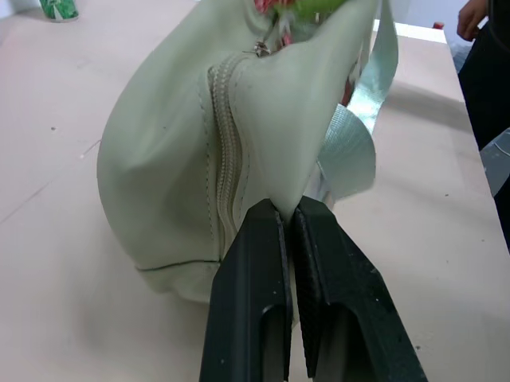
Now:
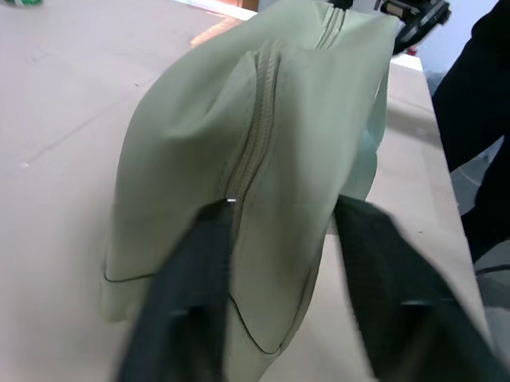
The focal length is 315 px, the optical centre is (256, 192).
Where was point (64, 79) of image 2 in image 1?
[106, 81]
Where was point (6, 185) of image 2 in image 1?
[70, 173]
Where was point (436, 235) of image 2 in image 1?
[462, 198]
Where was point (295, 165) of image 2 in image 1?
moved
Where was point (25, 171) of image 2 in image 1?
[83, 160]
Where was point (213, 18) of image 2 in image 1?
hidden
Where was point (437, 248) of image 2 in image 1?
[464, 209]
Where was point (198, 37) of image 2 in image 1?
hidden
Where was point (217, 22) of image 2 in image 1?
hidden
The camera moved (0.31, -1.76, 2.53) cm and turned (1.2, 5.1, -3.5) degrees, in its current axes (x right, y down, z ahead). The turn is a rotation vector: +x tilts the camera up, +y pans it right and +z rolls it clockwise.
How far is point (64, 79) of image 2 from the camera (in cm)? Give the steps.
In image 1: (106, 81)
Lens distortion: small
With the camera's turn undone = (106, 81) rotated by (-1.2, -5.1, 3.5) degrees = (79, 73)
Disparity in x = 79 - 64 = 15 px
Pixels from centre = 79 - 256 = -177 px
Depth = (focal length × move right - pixels from centre × move ahead) / disparity = (315 × 0.31 - (-177) × 2.53) / 15 = (97.65 - (-447.81)) / 15 = 545.46 / 15 = 36.4 cm
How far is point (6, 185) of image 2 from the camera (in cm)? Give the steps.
In image 1: (70, 173)
Lens distortion: too large to triangulate
Estimated depth ≈ 23.9 cm
